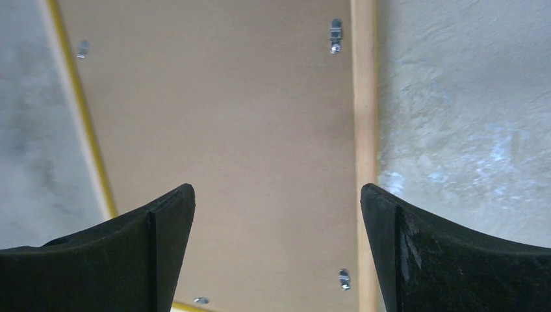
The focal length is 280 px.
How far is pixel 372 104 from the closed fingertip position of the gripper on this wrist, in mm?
115

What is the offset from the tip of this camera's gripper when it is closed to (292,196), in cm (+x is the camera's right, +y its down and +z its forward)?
(1.2, 1.9, 12.0)

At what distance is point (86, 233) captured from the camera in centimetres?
8.4

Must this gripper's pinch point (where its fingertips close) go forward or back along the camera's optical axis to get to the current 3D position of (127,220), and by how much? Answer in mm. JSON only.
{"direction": "back", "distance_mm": 56}

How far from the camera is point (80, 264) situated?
0.211ft

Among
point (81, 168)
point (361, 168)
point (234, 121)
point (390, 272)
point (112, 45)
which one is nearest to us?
point (390, 272)

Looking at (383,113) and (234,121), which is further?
(234,121)

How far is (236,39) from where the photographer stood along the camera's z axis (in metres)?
0.244

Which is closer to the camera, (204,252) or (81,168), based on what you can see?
(204,252)

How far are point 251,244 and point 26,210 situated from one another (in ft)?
1.407

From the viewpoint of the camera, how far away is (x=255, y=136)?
265 millimetres

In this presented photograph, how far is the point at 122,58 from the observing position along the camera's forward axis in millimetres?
296

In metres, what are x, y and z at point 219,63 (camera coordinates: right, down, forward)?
(-0.055, -0.089, 0.256)

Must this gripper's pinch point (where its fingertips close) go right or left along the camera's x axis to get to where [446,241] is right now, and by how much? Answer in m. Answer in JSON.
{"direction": "right", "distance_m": 0.046}

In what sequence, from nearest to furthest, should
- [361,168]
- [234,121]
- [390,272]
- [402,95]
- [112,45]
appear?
[390,272]
[402,95]
[361,168]
[234,121]
[112,45]

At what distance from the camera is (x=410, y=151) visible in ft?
0.717

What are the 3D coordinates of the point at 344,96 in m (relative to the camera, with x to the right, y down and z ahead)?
(0.050, -0.051, 0.223)

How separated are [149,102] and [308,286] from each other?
0.846 ft

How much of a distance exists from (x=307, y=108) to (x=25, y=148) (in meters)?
0.440

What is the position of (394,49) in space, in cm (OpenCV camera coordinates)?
(8.2, -8.0, 20.2)

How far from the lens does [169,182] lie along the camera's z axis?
32.4 centimetres

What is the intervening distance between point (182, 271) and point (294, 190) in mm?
203

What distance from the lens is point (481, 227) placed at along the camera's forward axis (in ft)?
0.707

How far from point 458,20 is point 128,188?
0.374m

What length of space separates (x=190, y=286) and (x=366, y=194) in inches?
12.22

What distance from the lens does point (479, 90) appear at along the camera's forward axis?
0.190 metres

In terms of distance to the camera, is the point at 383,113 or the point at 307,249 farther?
the point at 307,249
